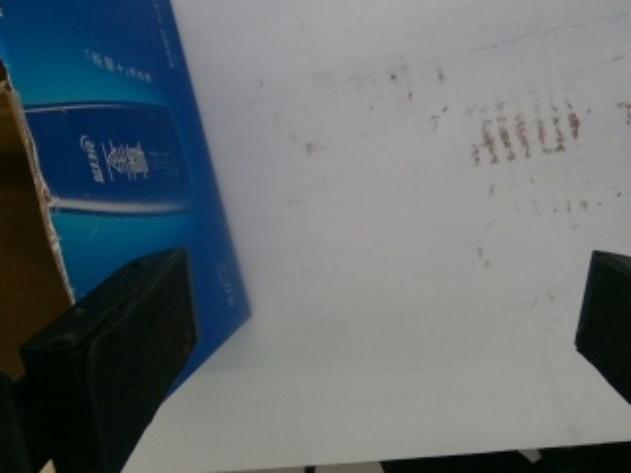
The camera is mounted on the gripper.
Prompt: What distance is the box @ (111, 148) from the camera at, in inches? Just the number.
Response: 8.5

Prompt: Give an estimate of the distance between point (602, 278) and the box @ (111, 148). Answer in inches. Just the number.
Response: 8.4

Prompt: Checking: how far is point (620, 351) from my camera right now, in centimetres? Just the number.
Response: 7.9

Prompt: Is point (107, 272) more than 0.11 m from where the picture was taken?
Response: Yes

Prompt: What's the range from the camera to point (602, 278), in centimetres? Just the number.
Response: 8.3

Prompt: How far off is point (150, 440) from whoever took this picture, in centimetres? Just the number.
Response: 38.5

